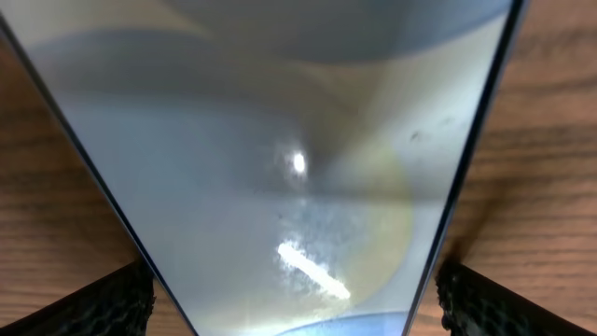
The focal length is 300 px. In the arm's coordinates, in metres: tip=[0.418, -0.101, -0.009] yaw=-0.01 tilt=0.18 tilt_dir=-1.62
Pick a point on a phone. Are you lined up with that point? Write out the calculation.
Phone: at (270, 119)
Going straight down, the gripper lands at: (296, 275)
Error right in the picture ≈ -0.005 m
Error up in the picture ≈ 0.057 m
Picture right, in the arm's axes = (cos(yaw), sin(yaw)) = (cos(-0.01), sin(-0.01)) = (1.000, -0.010)
Picture up, in the arm's axes = (-sin(yaw), cos(yaw)) = (0.010, 1.000)
Move = error right × picture right + error up × picture up = -0.005 × (1.000, -0.010) + 0.057 × (0.010, 1.000) = (-0.004, 0.057) m
New position = tip + move = (0.418, -0.101) + (-0.004, 0.057) = (0.414, -0.044) m
Distance to move = √((-0.004)² + 0.057²) = 0.057 m
Lined up (within 0.02 m)? 0.057 ≥ 0.02, so no
